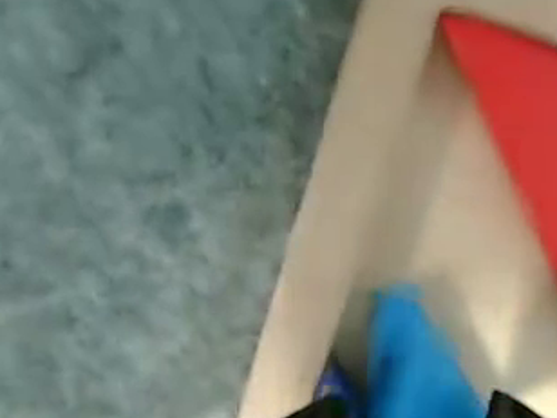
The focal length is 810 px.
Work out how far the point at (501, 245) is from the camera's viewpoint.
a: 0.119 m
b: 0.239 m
a
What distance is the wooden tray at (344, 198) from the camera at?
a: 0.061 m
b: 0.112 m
b
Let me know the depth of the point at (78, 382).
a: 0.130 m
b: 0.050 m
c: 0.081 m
a
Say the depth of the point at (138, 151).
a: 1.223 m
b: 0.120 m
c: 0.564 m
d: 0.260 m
b
